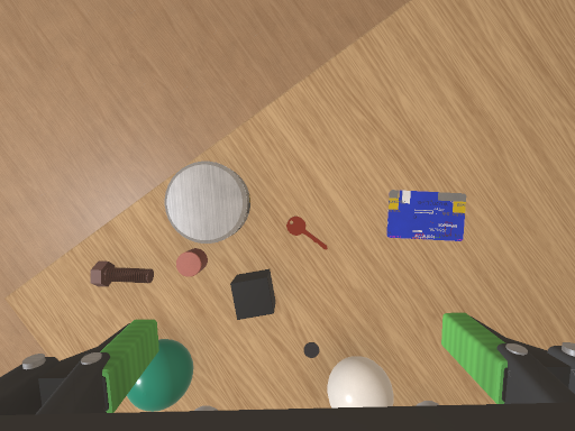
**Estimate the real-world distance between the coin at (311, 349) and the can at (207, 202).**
20.3 cm

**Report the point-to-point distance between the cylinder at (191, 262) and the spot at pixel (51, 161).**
99.1 cm

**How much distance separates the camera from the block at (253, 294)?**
29.9 cm

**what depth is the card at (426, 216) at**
33.1 cm

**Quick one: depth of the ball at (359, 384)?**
28.2 cm

